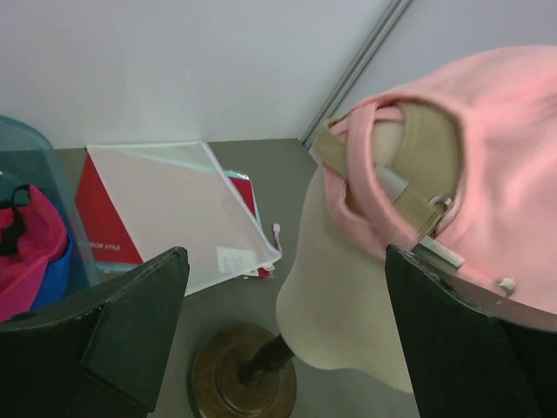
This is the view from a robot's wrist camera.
From the camera, how far is the blue cap located at [56, 270]? Use a full sentence. -> In this image, the depth of the blue cap located at [56, 270] is roughly 37.5 centimetres.
Say which is nearer to the lens: the spot at [55, 308] or the magenta cap located at [30, 252]. Use a full sentence. -> Of the spot at [55, 308] and the magenta cap located at [30, 252], the lower depth value goes to the spot at [55, 308].
The spot at [316, 302] or the spot at [197, 373], farther from camera? Use a full sentence. -> Between the spot at [316, 302] and the spot at [197, 373], the more distant from the lens is the spot at [197, 373].
What's the distance from my viewpoint to the spot at [90, 189]? Use a full sentence. -> From the lens, the spot at [90, 189] is about 54.9 centimetres away.
